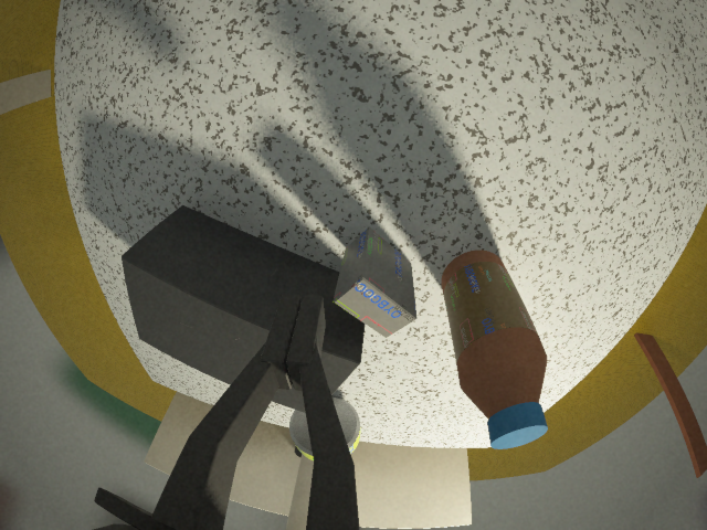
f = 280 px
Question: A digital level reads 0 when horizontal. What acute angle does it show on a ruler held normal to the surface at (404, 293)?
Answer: About 0°

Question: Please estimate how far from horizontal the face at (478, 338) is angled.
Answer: About 89°

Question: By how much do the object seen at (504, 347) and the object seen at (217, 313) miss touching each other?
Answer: About 5.6 centimetres

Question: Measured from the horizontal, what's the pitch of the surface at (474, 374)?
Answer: About 62°

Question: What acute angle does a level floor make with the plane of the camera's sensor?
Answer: About 36°

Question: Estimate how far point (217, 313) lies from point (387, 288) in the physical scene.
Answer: About 9.8 centimetres

